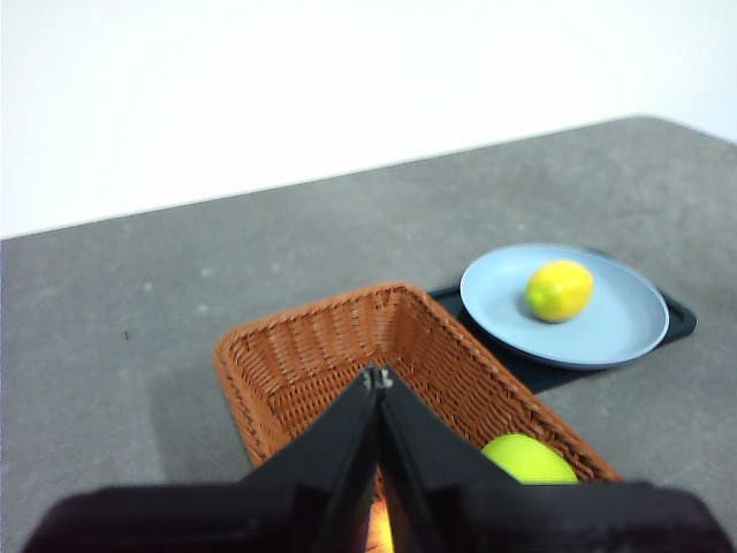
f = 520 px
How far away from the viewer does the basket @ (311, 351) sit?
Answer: 46.7 centimeters
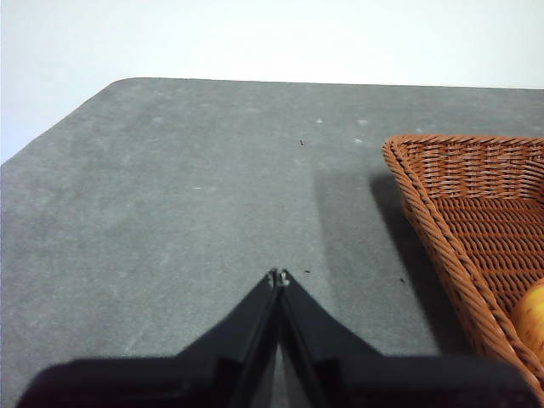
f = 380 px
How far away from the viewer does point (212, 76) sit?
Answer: 71.6 centimeters
